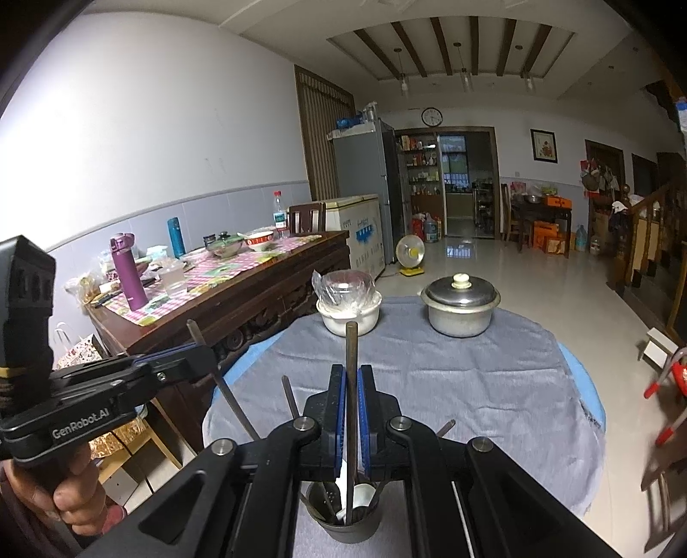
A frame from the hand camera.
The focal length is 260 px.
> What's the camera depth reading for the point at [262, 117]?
Estimated at 1.79 metres.
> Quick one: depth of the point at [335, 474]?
0.07 metres or so.
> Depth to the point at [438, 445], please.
Close to 0.07 metres.
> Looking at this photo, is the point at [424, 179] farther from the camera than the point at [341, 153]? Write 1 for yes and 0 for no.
1
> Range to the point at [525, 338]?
The depth is 0.58 metres.
